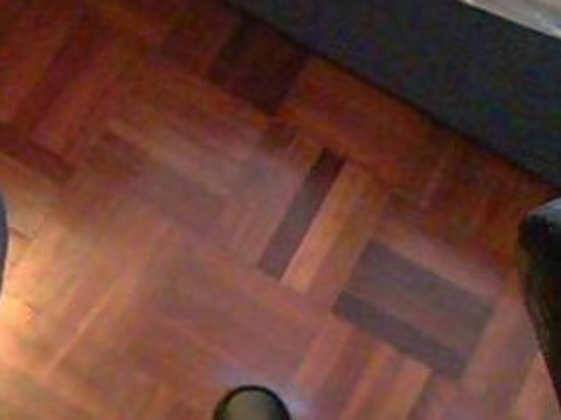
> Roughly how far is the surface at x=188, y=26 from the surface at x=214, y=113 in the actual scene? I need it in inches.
Estimated: 3.4 in.
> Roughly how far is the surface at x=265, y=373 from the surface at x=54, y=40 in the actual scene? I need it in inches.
Estimated: 13.8 in.
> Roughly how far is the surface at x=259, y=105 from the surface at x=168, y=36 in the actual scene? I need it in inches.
Estimated: 4.1 in.
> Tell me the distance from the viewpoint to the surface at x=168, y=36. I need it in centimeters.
71.2 cm from the camera.
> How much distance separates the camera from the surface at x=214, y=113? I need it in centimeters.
70.6 cm from the camera.
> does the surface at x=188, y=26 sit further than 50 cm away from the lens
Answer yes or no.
Yes
